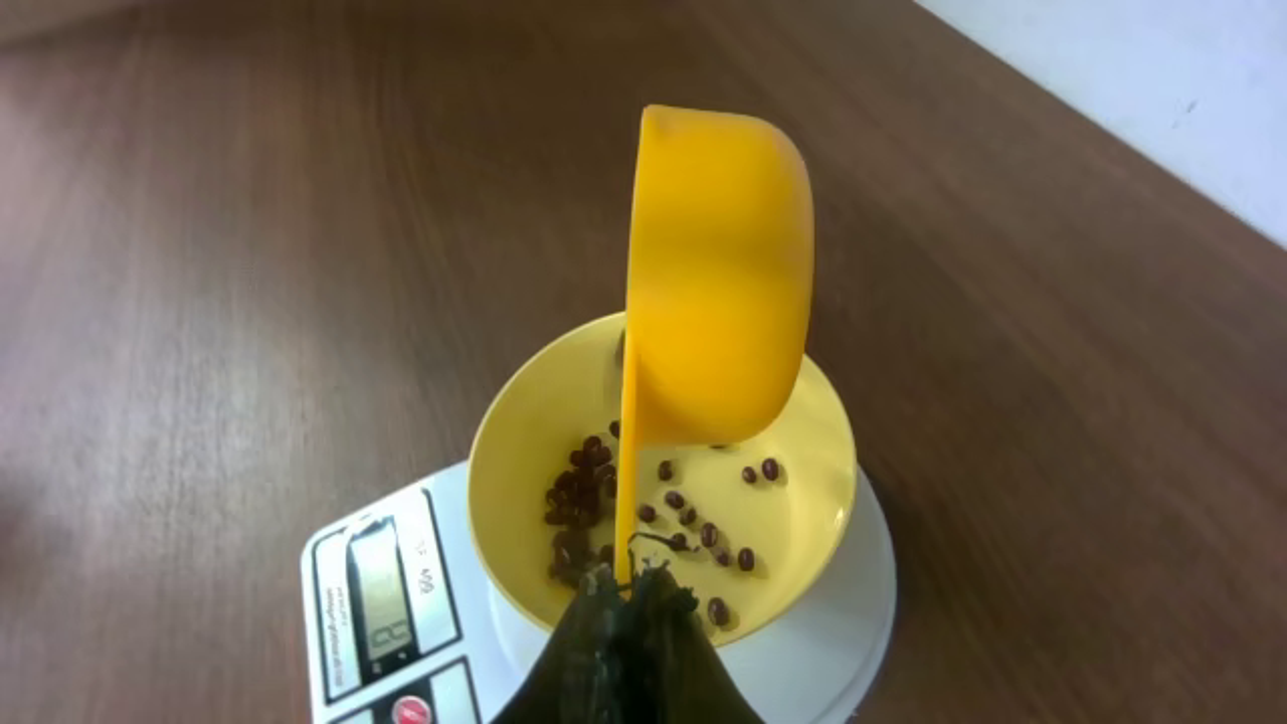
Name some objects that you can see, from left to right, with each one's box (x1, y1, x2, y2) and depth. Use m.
white digital kitchen scale: [300, 463, 897, 724], 0.247 m
yellow bowl: [469, 314, 857, 646], 0.233 m

